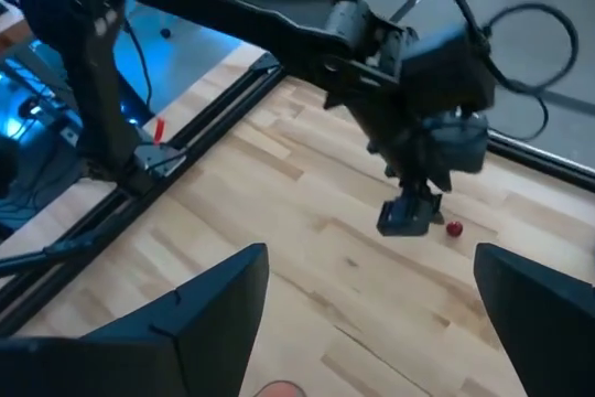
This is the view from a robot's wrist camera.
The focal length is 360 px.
If the red fruit at <455, 227> slid sideways at a constant speed, which way, left or right, would get it out of the photo sooner?
right
Someone sees this photo reflected in a mirror. Which half, left or right, should they look at to find the red fruit at <455, 227>?
left
